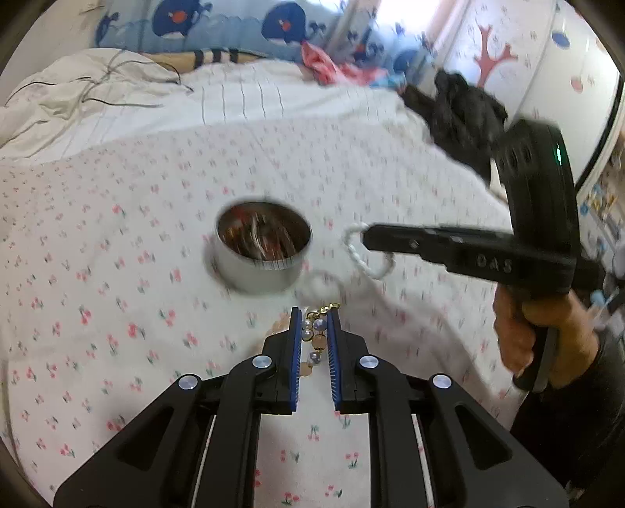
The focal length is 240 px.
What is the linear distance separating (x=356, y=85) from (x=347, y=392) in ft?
3.330

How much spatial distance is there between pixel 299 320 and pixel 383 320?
16.5 centimetres

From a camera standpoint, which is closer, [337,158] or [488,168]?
[337,158]

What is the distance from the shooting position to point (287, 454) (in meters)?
0.134

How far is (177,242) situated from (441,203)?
19.00 inches

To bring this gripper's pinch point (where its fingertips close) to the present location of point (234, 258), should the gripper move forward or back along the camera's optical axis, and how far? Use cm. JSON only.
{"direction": "forward", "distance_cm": 7.1}

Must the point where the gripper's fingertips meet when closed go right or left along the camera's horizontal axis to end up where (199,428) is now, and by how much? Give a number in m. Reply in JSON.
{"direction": "left", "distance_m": 0.034}

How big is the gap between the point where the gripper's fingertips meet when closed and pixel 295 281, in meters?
0.121

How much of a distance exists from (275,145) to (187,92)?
403 mm

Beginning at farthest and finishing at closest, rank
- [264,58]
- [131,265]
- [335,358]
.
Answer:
[264,58] > [131,265] > [335,358]

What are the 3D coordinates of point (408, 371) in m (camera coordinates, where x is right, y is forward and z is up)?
(0.097, 0.204, -0.116)

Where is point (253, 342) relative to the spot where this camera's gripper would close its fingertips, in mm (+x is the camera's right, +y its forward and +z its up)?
(-49, 64, -41)

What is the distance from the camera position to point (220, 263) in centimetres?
22.2

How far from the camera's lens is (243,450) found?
1.68 inches

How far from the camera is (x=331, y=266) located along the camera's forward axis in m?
0.275

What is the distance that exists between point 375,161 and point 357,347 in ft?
1.536

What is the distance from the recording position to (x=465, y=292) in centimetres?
29.7

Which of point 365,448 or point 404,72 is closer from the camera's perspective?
point 365,448

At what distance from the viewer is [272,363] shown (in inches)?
3.15

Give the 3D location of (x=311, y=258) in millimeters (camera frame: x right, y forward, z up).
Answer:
(2, 278, -4)

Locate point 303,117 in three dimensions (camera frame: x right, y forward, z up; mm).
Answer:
(-18, 534, 343)

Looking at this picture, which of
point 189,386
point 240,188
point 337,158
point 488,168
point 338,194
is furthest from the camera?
point 488,168

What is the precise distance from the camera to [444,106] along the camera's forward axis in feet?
2.315

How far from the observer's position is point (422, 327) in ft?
0.809

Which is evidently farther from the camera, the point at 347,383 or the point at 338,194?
the point at 338,194

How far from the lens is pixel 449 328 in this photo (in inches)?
9.74

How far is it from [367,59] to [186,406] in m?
1.446
